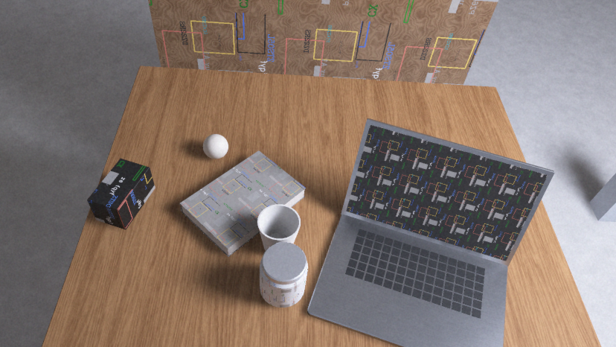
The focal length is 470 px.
Along the viewing direction, how far away is the cup at (278, 225)? Roughly is fine.
Answer: Roughly 38 inches from the viewpoint.
Judge whether the laptop at (428, 245) lies more than 30 inches away from the camera. True or false?
Answer: True.
What is the true 3D distance from pixel (211, 193) to the ball at (215, 146)? Roughly is fine.
Answer: 5 inches or so.
Can you tell me whether pixel (262, 51) or the ball at (215, 146) is closer to the camera?
Answer: the ball at (215, 146)
the depth at the book at (240, 201)? Roughly is fine.
Answer: It's 39 inches away.
What distance separates the book at (240, 201) from the laptop at (428, 245)? Roughly is fine.
Answer: Just about 16 inches.
